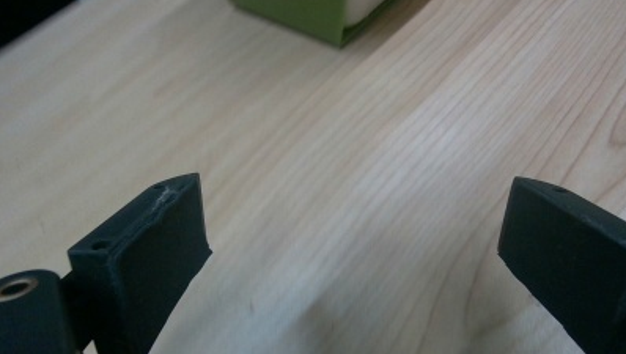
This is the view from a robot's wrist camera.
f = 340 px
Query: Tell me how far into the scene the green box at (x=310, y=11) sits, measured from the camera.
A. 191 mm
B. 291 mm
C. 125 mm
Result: A. 191 mm
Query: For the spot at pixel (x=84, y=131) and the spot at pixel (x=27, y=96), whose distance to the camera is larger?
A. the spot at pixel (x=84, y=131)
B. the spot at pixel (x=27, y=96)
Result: B. the spot at pixel (x=27, y=96)
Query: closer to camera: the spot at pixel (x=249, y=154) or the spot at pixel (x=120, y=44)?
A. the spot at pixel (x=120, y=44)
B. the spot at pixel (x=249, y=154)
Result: B. the spot at pixel (x=249, y=154)
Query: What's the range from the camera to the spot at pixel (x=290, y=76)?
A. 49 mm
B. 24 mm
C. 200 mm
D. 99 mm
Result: C. 200 mm
